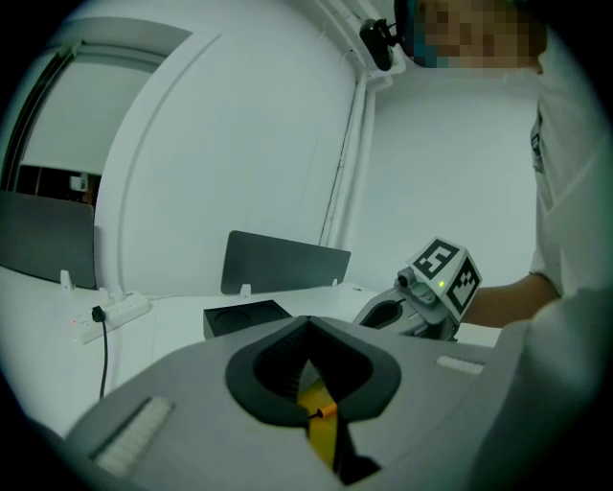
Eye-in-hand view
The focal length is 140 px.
Need depth of the spot at x=313, y=238 from the camera. -> 89.6 cm
Is the spot at x=371, y=239 farther from the camera than the spot at x=268, y=281, or is it the other way around? -> the spot at x=371, y=239
Which has the larger depth value, the spot at x=329, y=113 or the spot at x=210, y=143? -> the spot at x=329, y=113
